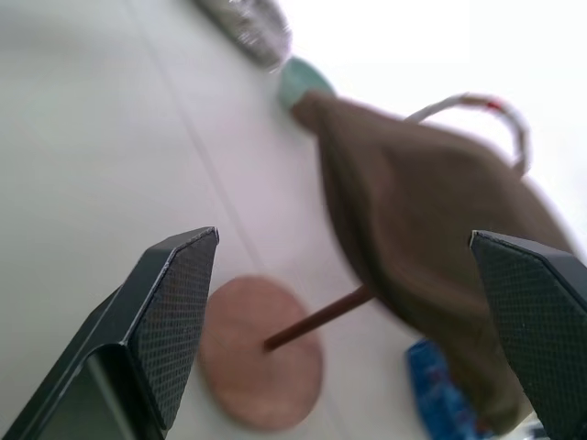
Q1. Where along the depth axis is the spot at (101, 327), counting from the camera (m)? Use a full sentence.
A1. The depth of the spot at (101, 327) is 0.059 metres.

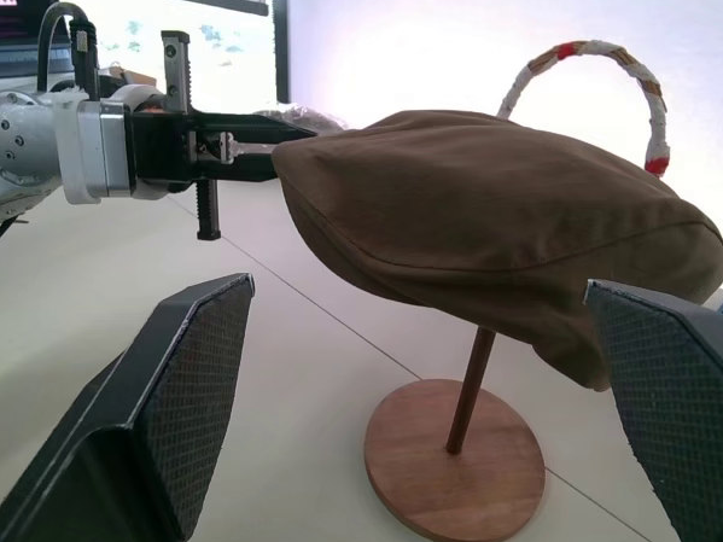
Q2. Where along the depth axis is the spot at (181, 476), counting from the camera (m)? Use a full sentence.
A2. The depth of the spot at (181, 476) is 0.068 metres.

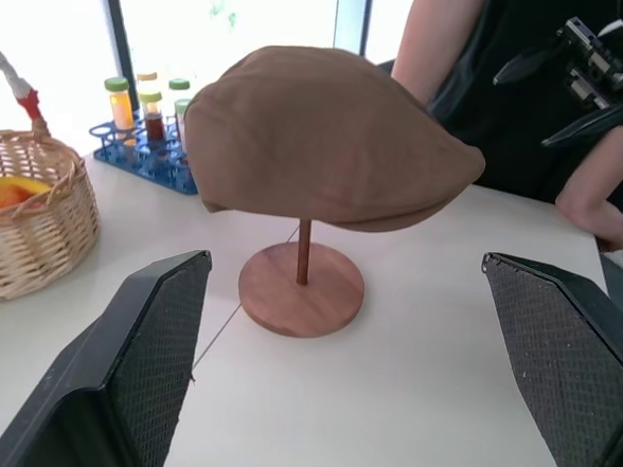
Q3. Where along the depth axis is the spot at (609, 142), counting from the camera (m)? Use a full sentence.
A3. The depth of the spot at (609, 142) is 0.557 metres.

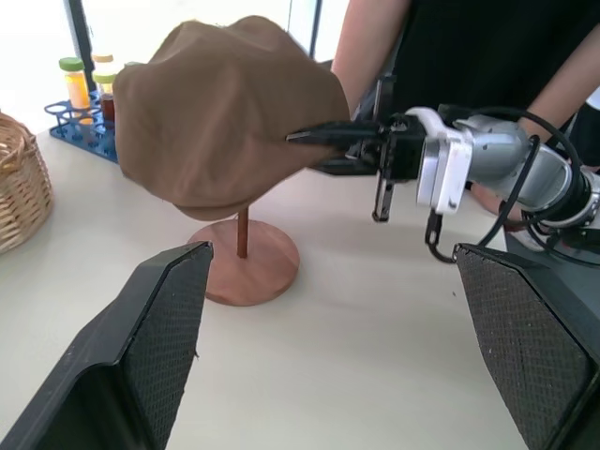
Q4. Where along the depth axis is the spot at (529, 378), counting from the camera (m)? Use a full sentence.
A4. The depth of the spot at (529, 378) is 0.070 metres.

